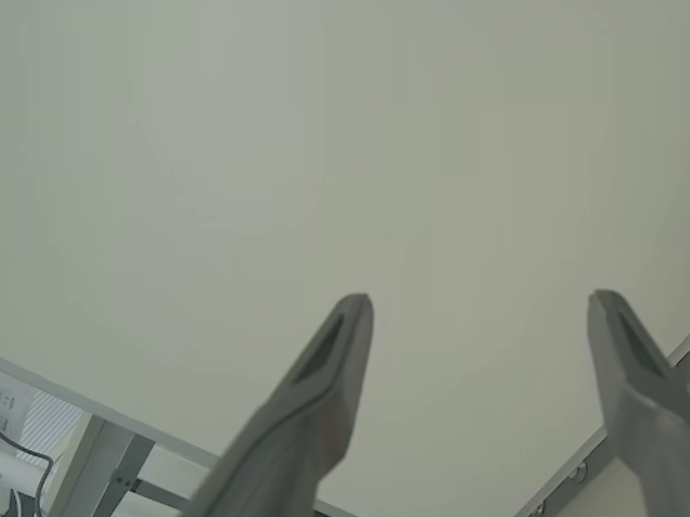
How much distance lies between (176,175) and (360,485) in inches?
21.66

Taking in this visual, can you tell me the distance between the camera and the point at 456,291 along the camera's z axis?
28.11 inches

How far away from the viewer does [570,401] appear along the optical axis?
2.481 feet

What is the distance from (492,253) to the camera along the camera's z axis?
2.242 feet

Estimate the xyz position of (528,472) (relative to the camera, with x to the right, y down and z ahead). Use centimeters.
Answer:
(29.6, 35.3, 82.2)

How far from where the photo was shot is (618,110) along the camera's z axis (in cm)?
58.3

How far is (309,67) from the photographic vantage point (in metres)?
0.632

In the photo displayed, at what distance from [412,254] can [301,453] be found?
633 mm

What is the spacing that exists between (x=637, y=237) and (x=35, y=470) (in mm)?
1162

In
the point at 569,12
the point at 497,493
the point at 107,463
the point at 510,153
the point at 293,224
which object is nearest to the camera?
the point at 569,12

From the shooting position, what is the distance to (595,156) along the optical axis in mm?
610

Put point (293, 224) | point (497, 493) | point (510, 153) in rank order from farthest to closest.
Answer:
point (497, 493) → point (293, 224) → point (510, 153)

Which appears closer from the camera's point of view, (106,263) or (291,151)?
(291,151)

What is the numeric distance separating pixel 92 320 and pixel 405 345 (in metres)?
0.427

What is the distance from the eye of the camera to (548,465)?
81.0cm

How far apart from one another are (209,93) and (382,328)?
0.362 m

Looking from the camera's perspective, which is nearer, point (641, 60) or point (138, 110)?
point (641, 60)

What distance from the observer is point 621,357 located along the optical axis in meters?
0.082

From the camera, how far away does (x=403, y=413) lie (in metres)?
0.809

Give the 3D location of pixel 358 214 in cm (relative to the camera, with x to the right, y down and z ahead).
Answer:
(1.9, -5.6, 69.3)

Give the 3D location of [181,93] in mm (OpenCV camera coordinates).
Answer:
(-180, -189, 668)

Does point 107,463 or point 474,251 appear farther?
point 107,463

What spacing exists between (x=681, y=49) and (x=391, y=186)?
1.261 feet
